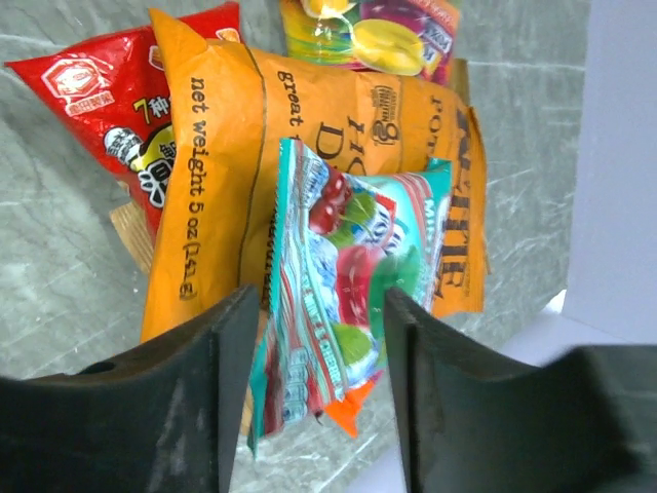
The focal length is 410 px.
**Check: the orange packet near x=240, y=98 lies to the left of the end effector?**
Yes.

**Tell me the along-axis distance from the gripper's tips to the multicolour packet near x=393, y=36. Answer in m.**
0.167 meters.

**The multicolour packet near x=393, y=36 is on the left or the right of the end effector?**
Right.

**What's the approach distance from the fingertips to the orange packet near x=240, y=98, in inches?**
2.8 inches.

